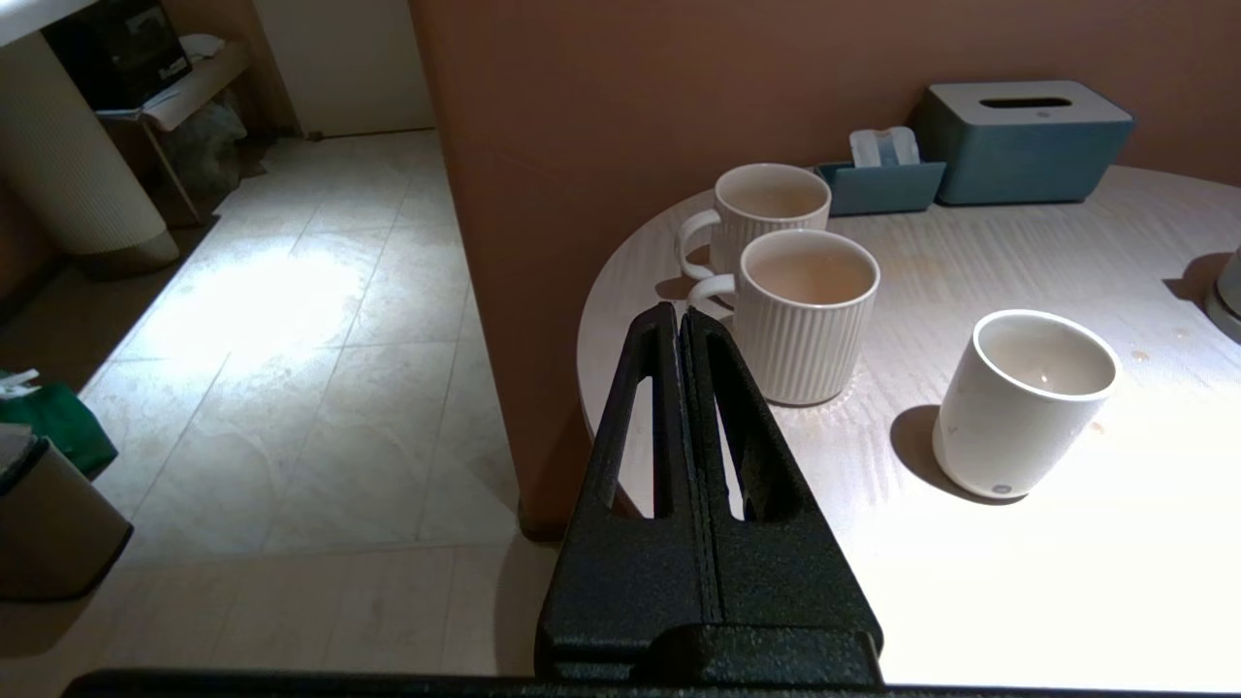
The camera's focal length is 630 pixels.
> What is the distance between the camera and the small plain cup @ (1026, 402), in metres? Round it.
0.33 metres
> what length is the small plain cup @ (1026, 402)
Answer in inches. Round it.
5 inches
